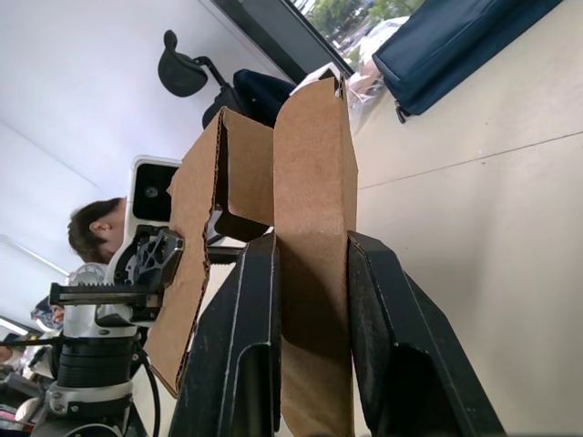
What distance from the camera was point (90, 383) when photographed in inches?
10.61

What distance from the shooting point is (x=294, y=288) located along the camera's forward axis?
0.293ft

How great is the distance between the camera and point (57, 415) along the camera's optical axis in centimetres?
25.7

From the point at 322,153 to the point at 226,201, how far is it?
1.71 inches

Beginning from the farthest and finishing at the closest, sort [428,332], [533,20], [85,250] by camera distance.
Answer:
1. [85,250]
2. [533,20]
3. [428,332]

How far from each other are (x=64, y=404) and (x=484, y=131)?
0.399 metres

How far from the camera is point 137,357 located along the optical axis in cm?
29.1

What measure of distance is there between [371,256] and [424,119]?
37.7 cm

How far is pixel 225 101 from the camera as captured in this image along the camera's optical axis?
108.1 centimetres

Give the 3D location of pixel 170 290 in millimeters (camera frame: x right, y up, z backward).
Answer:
(-54, -34, -159)

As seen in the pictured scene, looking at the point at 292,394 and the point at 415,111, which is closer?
the point at 292,394

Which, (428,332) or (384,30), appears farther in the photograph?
(384,30)

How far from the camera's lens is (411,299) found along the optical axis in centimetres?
6.6

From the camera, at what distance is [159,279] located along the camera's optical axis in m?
0.163

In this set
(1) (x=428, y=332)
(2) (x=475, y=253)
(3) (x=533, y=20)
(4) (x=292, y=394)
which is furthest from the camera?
(3) (x=533, y=20)

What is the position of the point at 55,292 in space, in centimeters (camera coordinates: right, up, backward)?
(-10.2, -3.3, -15.0)

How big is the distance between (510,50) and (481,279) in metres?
0.264

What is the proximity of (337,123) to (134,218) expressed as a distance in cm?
17.8

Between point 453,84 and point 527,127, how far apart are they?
154 mm

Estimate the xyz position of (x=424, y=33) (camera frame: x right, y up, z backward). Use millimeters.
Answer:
(160, 221, -426)

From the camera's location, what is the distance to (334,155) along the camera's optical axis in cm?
9.3

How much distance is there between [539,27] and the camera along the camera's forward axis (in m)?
0.335
